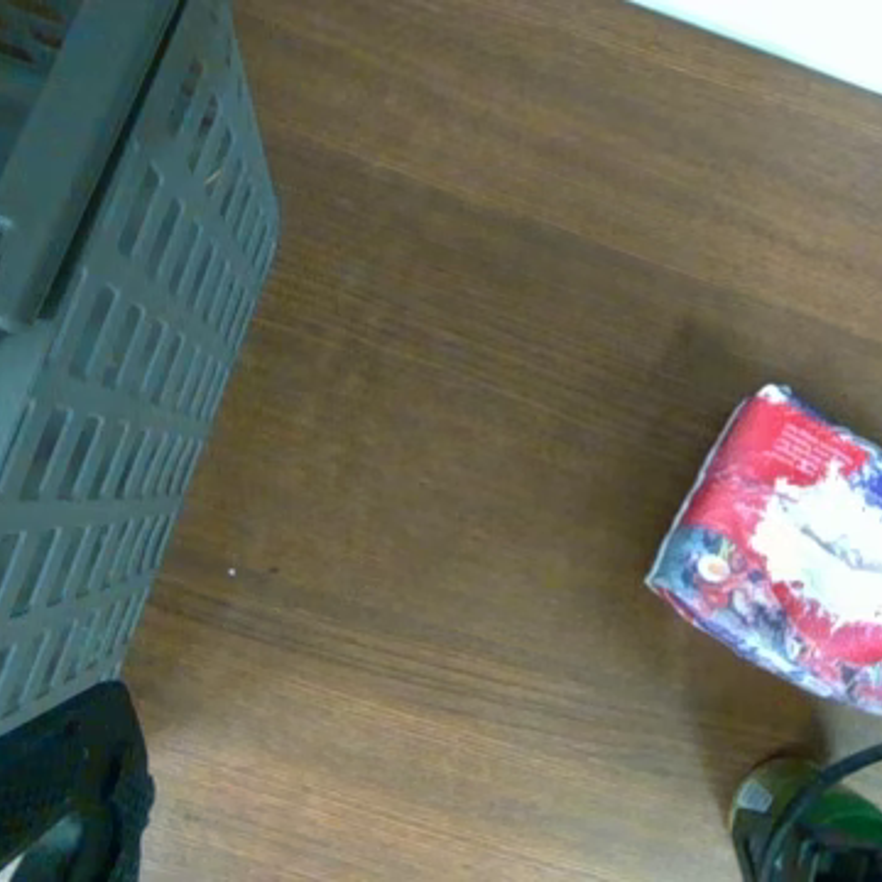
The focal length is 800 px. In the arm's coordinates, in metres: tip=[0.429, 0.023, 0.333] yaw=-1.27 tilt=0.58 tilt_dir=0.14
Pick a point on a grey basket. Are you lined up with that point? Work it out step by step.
Grey basket: at (15, 194)
Going straight down, the gripper lands at: (474, 575)
Offset right in the image ~ -0.105 m
Offset up in the image ~ 0.093 m
Image right, in the arm's axes = (cos(yaw), sin(yaw)) = (cos(-1.27), sin(-1.27)) = (0.296, -0.955)
Image up, in the arm's axes = (-sin(yaw), cos(yaw)) = (0.955, 0.296)
Move = offset right * image right + offset up * image up = -0.105 * (0.296, -0.955) + 0.093 * (0.955, 0.296) = (0.058, 0.128) m
Target = tip + move = (0.429, 0.023) + (0.058, 0.128) = (0.487, 0.151) m
Distance to move = sqrt(0.058**2 + 0.128**2) = 0.141 m
Lined up (within 0.02 m)? 0.141 >= 0.02, so no
